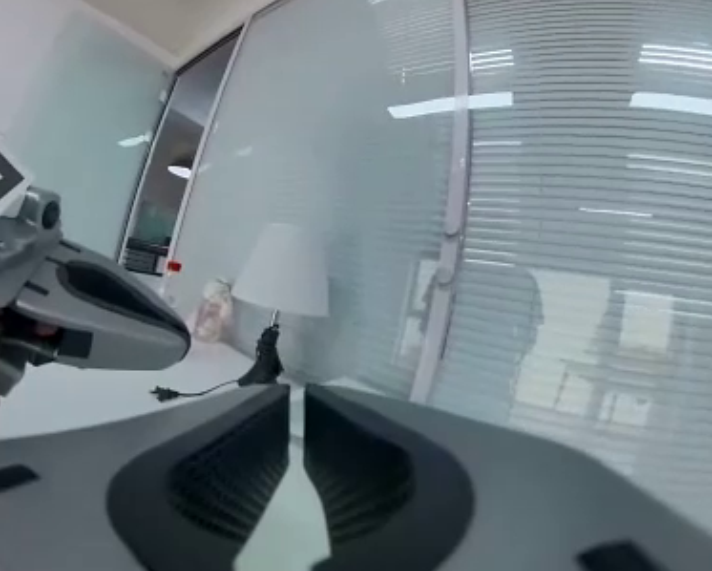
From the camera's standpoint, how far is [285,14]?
41.56 inches

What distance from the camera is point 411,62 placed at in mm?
665

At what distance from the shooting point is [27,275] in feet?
0.303

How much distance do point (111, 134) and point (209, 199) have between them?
1046 millimetres

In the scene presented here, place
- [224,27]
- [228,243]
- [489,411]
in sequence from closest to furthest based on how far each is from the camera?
[489,411] < [228,243] < [224,27]

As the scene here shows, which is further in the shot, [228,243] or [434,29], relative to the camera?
[228,243]

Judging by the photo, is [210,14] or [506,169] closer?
[506,169]

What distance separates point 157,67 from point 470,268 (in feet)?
7.097

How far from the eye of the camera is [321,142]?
0.774 m

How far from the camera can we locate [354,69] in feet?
2.496

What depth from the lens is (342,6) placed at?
0.849 m

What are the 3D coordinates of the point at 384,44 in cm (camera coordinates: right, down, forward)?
(12.1, -72.6, 71.9)

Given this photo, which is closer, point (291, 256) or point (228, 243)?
point (291, 256)

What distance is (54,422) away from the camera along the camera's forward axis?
20.3 centimetres

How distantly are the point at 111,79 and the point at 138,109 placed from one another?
10.47 inches

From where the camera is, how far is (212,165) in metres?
1.056

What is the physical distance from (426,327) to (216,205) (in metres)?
0.872

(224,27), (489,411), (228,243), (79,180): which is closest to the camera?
(489,411)

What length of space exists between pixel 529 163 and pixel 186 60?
2212 millimetres

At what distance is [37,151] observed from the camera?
0.875 meters

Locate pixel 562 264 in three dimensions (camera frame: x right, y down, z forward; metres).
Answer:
(0.352, -0.026, 0.460)

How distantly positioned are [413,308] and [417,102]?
19.72 inches

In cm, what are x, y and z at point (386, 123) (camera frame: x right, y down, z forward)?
(9.1, -41.1, 67.8)
